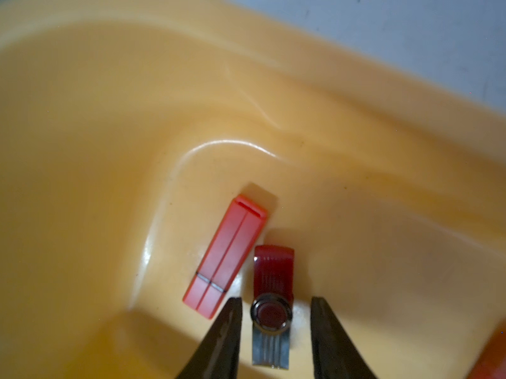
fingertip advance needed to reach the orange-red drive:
0.4 inches
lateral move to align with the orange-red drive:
Left: 0.8 inches
